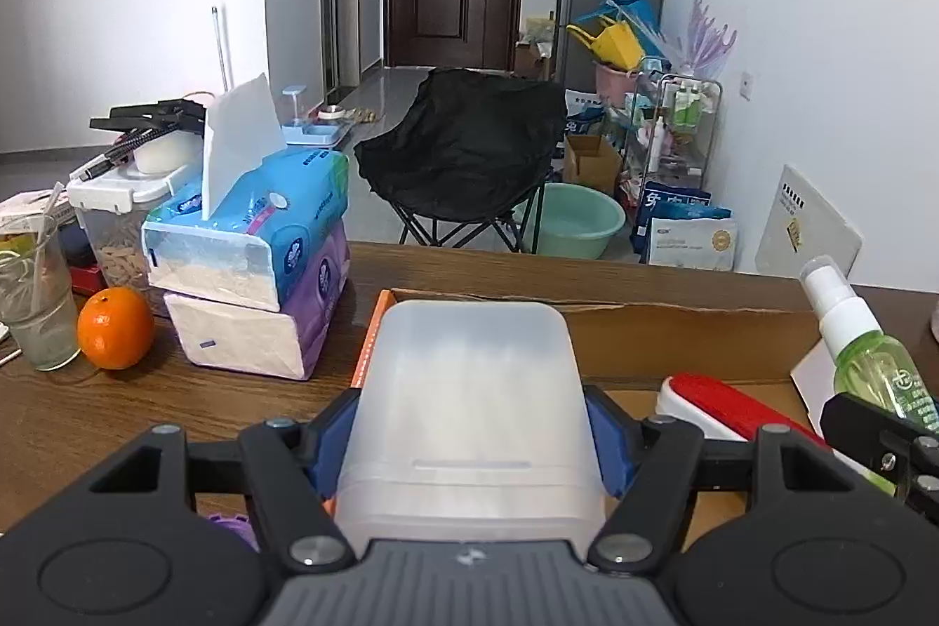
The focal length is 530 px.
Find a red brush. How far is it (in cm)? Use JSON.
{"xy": [728, 408], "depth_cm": 28.1}
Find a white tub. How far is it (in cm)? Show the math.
Position in the image: (469, 404)
Edge pixels: (351, 427), (591, 432)
Span in the image = sqrt((591 - 351)^2 + (432 - 427)^2) = 240 px
Actual span ≈ 5.3 cm
Depth = focal length * actual span / span in the image = 530 * 5.3 / 240 = 11.7 cm
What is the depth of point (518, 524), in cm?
8.8
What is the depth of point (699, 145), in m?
1.80
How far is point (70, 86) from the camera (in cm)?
239.7
